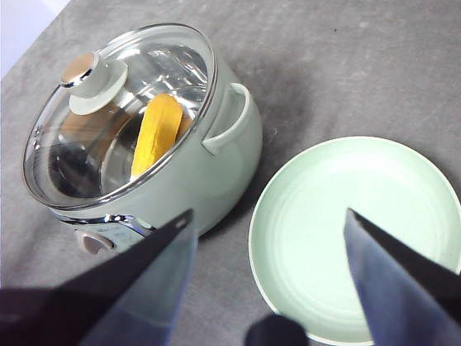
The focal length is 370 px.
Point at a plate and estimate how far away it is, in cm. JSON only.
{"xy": [377, 176], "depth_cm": 38.7}
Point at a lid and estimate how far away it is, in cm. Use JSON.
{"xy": [81, 141], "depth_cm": 47.2}
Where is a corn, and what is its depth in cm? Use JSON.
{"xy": [162, 117], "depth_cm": 44.8}
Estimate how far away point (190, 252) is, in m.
0.12
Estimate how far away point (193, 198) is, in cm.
36.5
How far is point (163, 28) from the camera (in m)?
0.44
